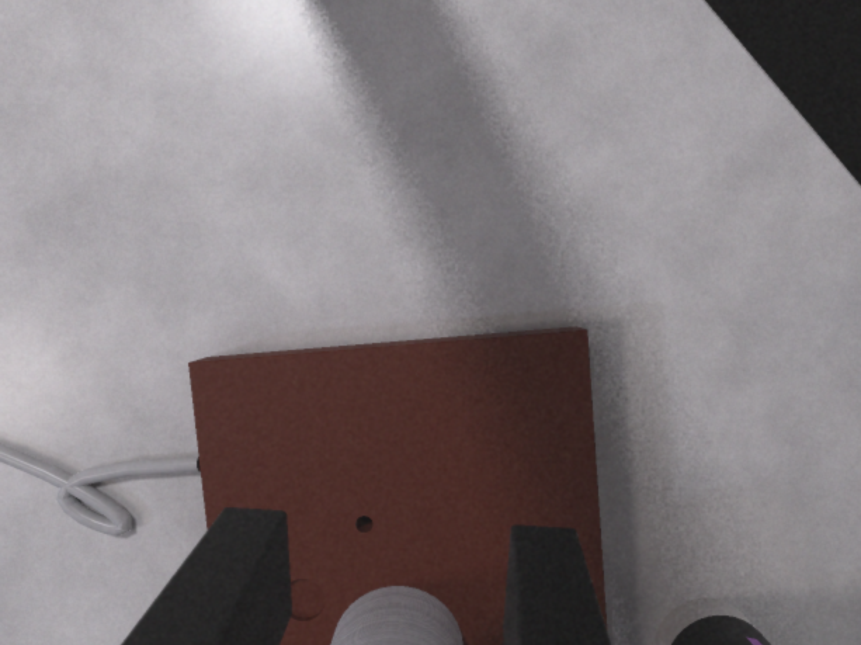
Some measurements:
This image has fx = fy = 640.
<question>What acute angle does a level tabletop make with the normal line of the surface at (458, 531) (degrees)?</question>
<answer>90°</answer>
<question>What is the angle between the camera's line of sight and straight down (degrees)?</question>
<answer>3°</answer>
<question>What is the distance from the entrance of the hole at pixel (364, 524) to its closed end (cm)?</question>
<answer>1.3cm</answer>
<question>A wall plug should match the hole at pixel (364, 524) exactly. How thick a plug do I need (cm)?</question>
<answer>0.7cm</answer>
